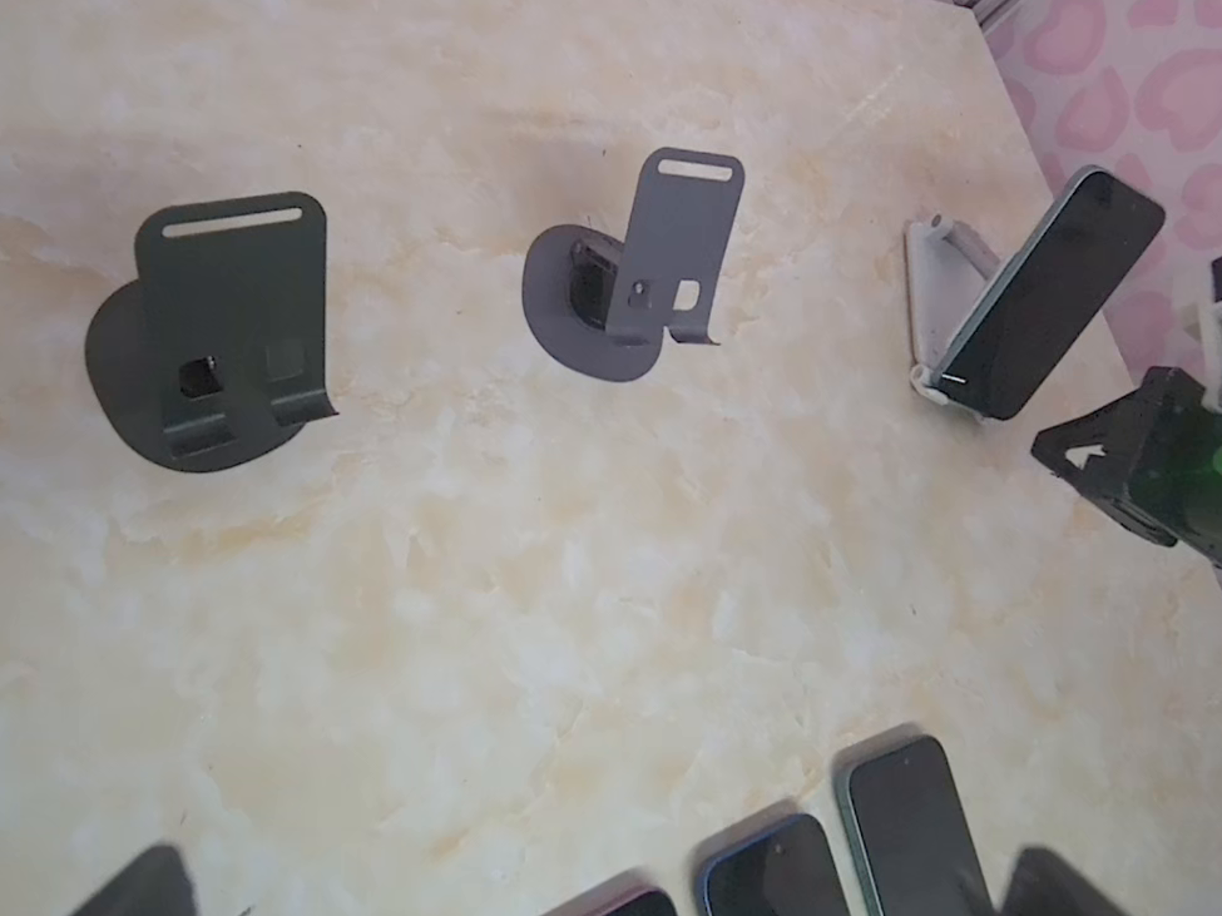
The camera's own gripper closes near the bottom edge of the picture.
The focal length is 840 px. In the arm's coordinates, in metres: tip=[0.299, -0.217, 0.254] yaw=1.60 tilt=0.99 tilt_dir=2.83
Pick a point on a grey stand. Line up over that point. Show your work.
Grey stand: pixel (626, 298)
Spot straight below the gripper: (258, 868)
Gap right in the image ≈ 0.117 m
Gap up in the image ≈ 0.215 m
Image right, in the arm's axes = (cos(yaw), sin(yaw)) = (cos(1.60), sin(1.60)) = (-0.029, 1.000)
Image up, in the arm's axes = (-sin(yaw), cos(yaw)) = (-1.000, -0.029)
Move = gap right × image right + gap up × image up = 0.117 × (-0.029, 1.000) + 0.215 × (-1.000, -0.029) = (-0.218, 0.111) m
Goal = tip + move = (0.299, -0.217) + (-0.218, 0.111) = (0.081, -0.106) m
Distance to move = √((-0.218)² + 0.111²) = 0.245 m
Lined up already (within 0.02 m)? 0.245 ≥ 0.02, so no
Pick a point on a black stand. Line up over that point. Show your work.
Black stand: pixel (208, 376)
Spot straight below the gripper: (258, 868)
Gap right in the image ≈ -0.046 m
Gap up in the image ≈ 0.140 m
Image right, in the arm's axes = (cos(yaw), sin(yaw)) = (cos(1.60), sin(1.60)) = (-0.029, 1.000)
Image up, in the arm's axes = (-sin(yaw), cos(yaw)) = (-1.000, -0.029)
Move = gap right × image right + gap up × image up = -0.046 × (-0.029, 1.000) + 0.140 × (-1.000, -0.029) = (-0.139, -0.050) m
Goal = tip + move = (0.299, -0.217) + (-0.139, -0.050) = (0.160, -0.267) m
Distance to move = √((-0.139)² + (-0.050)²) = 0.148 m
Lined up already (within 0.02 m)? 0.148 ≥ 0.02, so no
